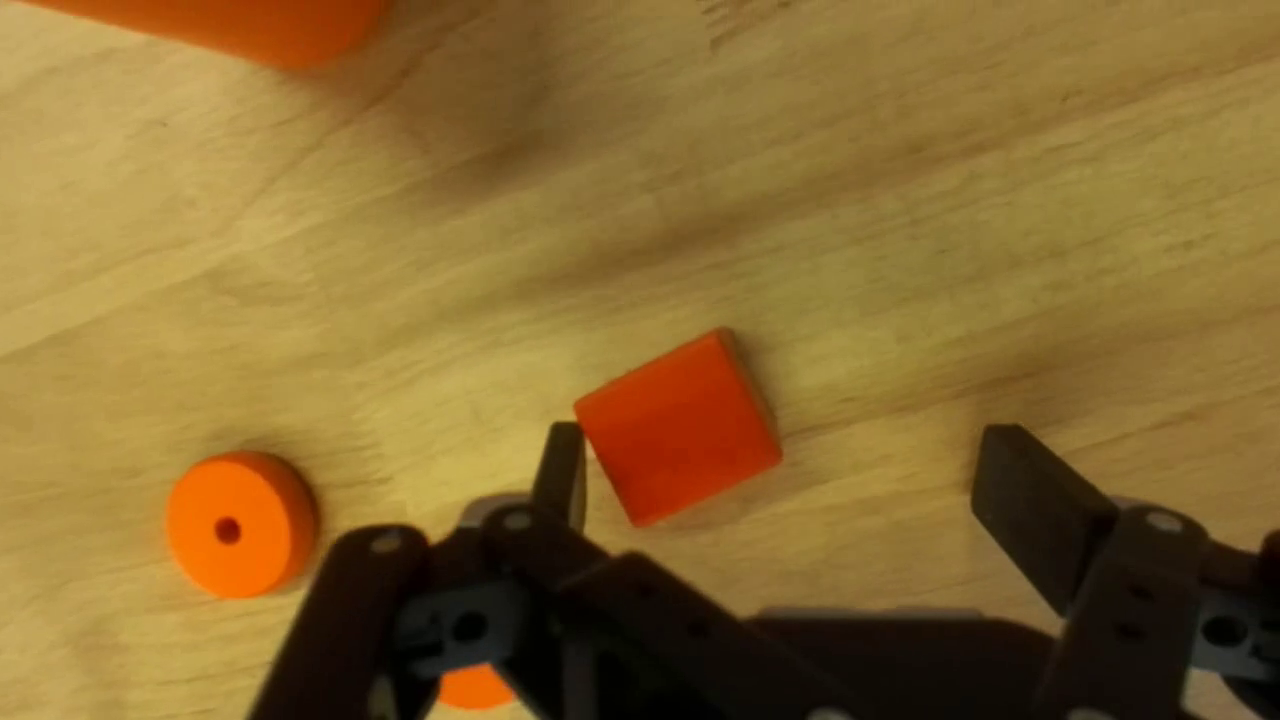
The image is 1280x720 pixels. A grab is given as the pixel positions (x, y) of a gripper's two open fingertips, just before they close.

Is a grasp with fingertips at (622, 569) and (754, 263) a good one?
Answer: Yes

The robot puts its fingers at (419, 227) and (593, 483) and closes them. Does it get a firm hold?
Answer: No

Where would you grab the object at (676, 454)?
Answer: [[571, 474], [801, 364]]

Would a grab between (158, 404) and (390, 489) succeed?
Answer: No

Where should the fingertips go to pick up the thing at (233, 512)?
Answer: [[202, 415], [299, 622]]

